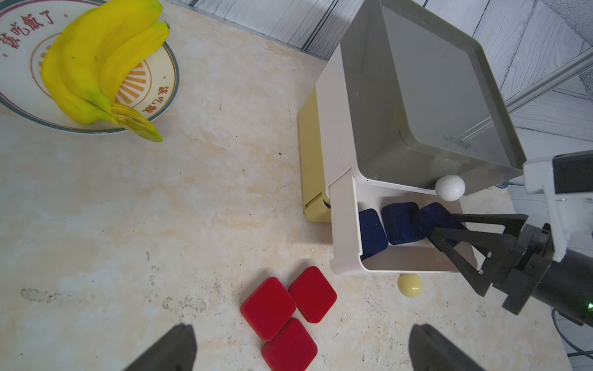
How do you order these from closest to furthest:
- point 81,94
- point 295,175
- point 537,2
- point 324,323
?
point 81,94, point 324,323, point 295,175, point 537,2

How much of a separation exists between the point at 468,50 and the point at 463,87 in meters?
0.084

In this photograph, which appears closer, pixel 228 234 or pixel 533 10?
pixel 228 234

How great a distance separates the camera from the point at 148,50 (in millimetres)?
329

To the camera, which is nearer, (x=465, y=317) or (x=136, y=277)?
(x=136, y=277)

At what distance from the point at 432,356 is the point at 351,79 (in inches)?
11.19

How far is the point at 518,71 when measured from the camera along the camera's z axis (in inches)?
25.72

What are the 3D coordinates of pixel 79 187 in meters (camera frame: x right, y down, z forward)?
(-0.248, 0.002, 0.265)

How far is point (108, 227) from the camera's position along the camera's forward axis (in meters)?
0.262

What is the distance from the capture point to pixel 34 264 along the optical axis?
8.93 inches

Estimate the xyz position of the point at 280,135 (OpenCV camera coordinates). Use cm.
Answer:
(-2.8, -8.1, 41.2)

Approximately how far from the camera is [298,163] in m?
0.407

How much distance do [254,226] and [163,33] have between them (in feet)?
0.924

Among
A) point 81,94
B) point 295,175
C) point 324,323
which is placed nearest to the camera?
point 81,94

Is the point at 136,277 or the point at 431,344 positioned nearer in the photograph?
the point at 431,344

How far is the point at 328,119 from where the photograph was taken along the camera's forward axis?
1.105 ft

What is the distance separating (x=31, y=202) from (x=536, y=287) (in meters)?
0.517

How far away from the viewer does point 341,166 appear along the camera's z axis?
0.293 meters

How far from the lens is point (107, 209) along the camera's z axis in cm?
26.8

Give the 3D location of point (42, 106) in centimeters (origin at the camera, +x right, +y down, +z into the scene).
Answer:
(-28.9, -8.4, 26.9)

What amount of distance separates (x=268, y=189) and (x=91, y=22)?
0.272 meters

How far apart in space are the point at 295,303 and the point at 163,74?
13.95 inches

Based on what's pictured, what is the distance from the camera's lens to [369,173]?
256 millimetres
